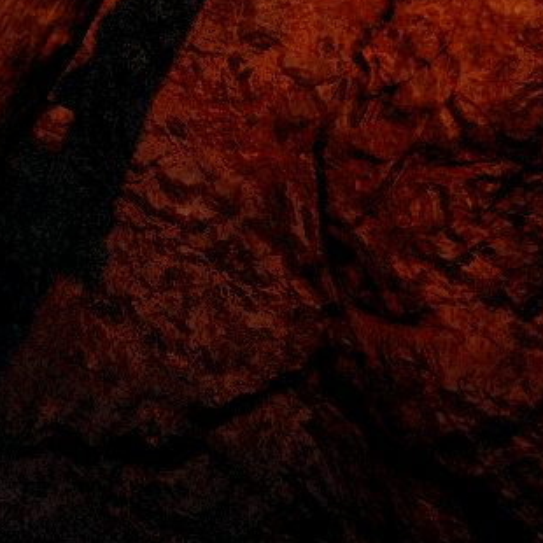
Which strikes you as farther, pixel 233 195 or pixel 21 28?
pixel 233 195

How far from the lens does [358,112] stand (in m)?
2.04

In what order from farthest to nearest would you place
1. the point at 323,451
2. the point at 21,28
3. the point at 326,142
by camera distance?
the point at 323,451
the point at 326,142
the point at 21,28

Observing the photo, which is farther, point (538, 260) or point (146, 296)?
point (146, 296)

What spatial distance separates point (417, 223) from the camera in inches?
71.4

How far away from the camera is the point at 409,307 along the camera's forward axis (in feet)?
6.15

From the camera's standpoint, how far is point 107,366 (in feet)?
7.87

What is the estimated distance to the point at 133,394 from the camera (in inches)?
93.1

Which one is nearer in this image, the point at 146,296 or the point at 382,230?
the point at 382,230

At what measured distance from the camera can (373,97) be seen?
2003 mm

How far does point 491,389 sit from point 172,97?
64.3 inches

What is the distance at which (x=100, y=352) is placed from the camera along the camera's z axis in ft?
7.92

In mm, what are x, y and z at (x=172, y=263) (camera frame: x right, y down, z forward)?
(-432, -43, 2407)

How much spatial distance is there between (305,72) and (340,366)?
1.13 meters

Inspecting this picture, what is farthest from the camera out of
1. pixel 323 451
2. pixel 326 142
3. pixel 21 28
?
pixel 323 451

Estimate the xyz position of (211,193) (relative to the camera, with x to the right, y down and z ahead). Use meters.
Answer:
(-0.26, -0.34, 2.33)

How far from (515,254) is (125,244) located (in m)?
1.55

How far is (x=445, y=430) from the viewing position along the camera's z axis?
1862 millimetres

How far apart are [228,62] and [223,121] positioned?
25 centimetres

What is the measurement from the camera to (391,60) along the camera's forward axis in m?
1.98

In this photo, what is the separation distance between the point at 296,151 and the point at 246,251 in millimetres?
458

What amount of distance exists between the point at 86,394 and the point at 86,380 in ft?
0.18

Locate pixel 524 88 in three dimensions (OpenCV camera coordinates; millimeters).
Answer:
(720, -532, 1622)
